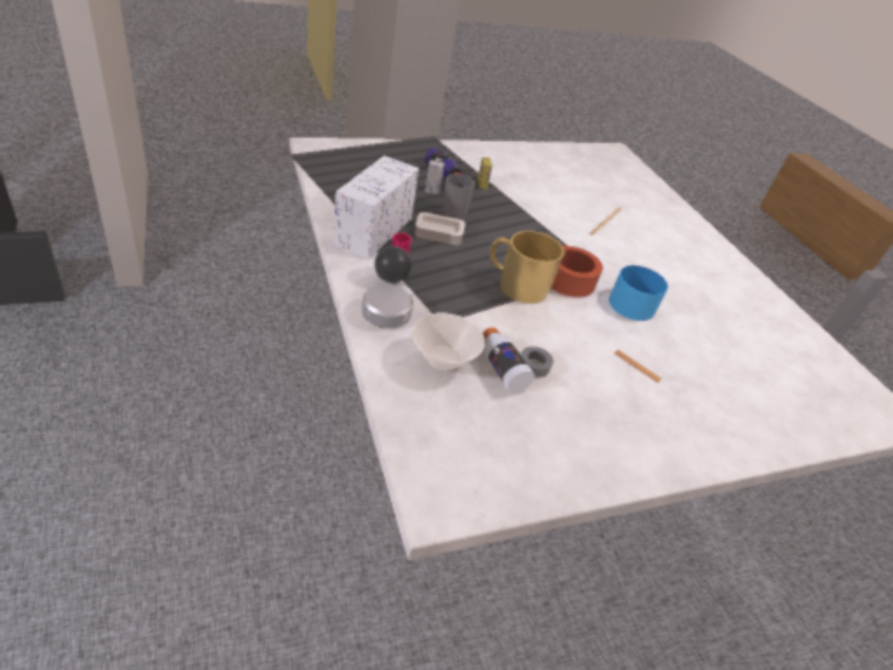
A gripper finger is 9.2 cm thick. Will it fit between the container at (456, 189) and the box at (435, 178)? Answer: no
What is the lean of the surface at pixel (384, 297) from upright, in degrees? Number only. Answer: 90
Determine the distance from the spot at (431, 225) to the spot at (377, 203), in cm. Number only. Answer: 19.7
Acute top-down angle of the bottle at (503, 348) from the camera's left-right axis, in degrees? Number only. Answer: 67
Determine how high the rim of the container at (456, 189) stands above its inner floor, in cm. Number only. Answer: 7.8
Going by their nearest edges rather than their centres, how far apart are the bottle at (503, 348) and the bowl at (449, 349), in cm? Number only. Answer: 1.6
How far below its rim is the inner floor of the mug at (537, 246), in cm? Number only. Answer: 9.2
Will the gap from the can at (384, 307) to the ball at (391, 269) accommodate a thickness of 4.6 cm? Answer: no
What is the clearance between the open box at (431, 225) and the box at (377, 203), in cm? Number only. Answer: 1.9
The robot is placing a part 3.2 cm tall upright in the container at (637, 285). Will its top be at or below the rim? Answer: yes
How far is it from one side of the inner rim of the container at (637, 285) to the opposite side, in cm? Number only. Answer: 9.0
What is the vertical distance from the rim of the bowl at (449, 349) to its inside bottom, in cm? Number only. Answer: 4.4
